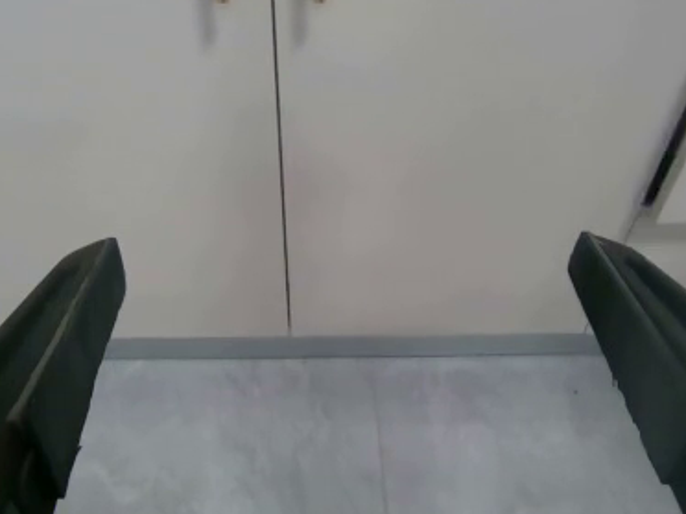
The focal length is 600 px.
| the spot at pixel (552, 347) depth (from camera) (cm) | 96.7 |
| depth of the spot at pixel (292, 87) (cm) | 60.1 |
| the spot at pixel (415, 371) camera range (cm) | 95.4 |
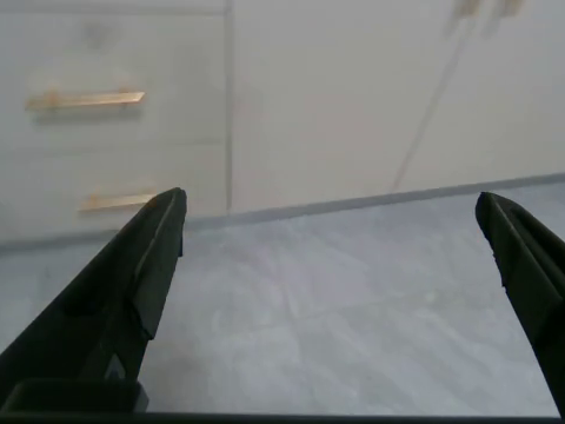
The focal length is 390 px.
| the spot at pixel (462, 396) depth (from camera) (cm) | 78.1 |
| depth of the spot at pixel (361, 54) (cm) | 67.3 |
| the spot at pixel (446, 159) camera range (cm) | 97.5 |
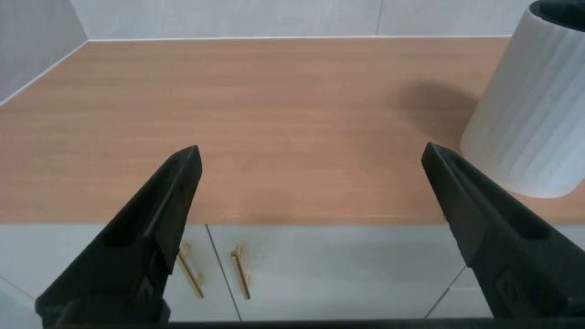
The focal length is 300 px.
| the spot at pixel (226, 141) depth (from camera) (cm) | 48.3 |
| depth of the spot at pixel (95, 117) (cm) | 53.6 |
| the spot at pixel (269, 225) camera range (cm) | 36.9 |
